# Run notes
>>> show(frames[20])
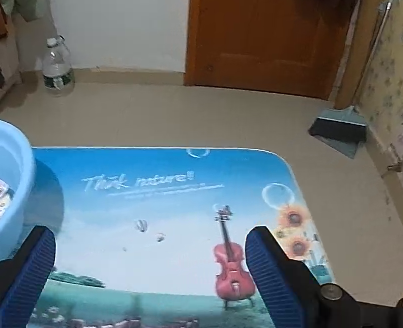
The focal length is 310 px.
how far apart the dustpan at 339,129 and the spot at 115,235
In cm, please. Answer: It's about 137.0 centimetres.
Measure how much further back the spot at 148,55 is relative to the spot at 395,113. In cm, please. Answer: 34.1 centimetres, approximately.
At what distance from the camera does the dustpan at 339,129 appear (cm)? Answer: The depth is 142.9 centimetres.
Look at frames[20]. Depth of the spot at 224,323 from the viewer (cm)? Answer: Depth: 28.5 centimetres.
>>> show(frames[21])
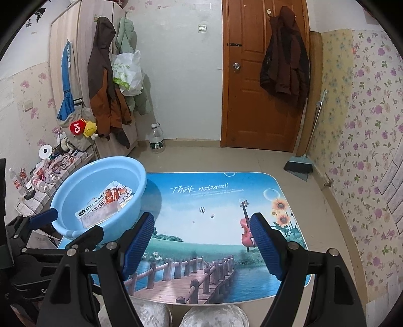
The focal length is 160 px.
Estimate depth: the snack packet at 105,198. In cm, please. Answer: It's about 32.8 centimetres away.
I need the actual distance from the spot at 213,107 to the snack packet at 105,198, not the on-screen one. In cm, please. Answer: Roughly 141.8 centimetres.
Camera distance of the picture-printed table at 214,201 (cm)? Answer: Depth: 37.9 centimetres.
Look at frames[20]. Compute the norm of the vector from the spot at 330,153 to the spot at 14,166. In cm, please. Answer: About 140.6 centimetres.
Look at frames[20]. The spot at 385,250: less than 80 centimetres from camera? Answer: no
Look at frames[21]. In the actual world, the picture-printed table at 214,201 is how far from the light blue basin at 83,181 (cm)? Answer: That's roughly 36.7 centimetres.
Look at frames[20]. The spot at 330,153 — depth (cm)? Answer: It's roughly 142.7 centimetres from the lens.
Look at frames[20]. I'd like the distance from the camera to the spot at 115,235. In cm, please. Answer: It's about 34.8 centimetres away.
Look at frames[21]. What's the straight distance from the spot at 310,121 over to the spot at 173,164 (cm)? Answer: ~146.5 centimetres
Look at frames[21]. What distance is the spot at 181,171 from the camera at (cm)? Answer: It's about 140.7 centimetres away.
